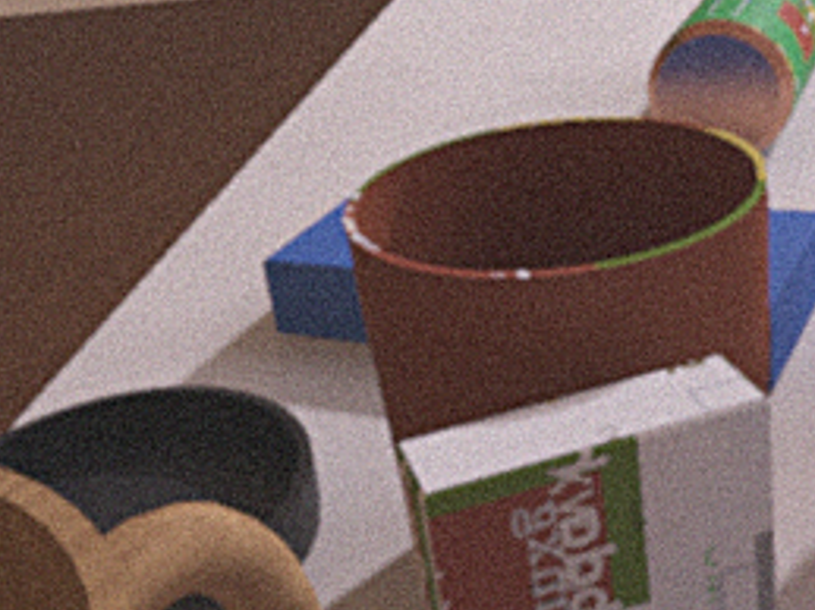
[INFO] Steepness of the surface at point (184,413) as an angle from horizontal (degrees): 88
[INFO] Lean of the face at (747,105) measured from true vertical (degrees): 0
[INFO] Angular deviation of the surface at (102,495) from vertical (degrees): 90
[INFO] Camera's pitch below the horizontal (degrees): 25
